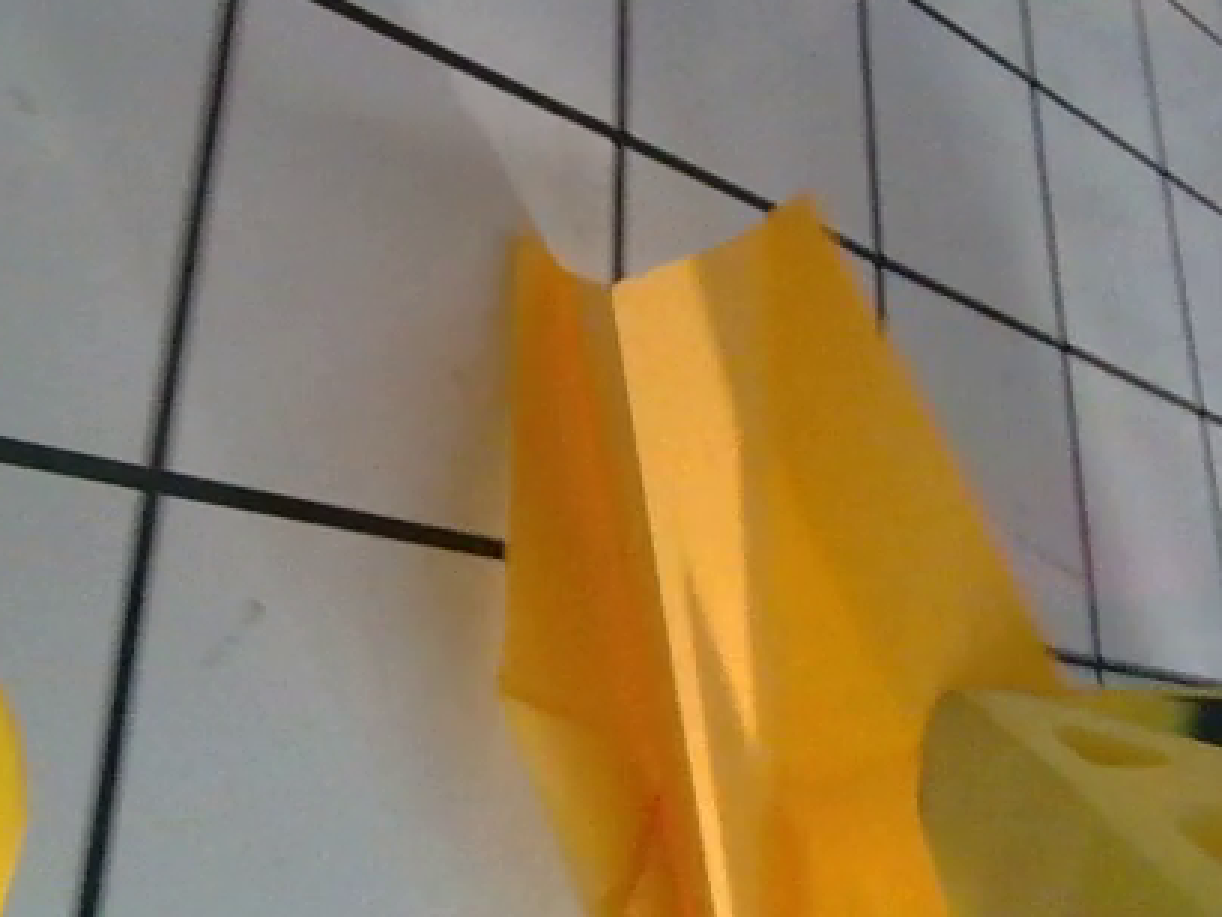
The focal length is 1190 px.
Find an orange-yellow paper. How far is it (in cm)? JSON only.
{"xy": [760, 574], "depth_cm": 20.4}
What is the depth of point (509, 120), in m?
0.255
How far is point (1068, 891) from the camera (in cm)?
7.3
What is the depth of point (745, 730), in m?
0.199
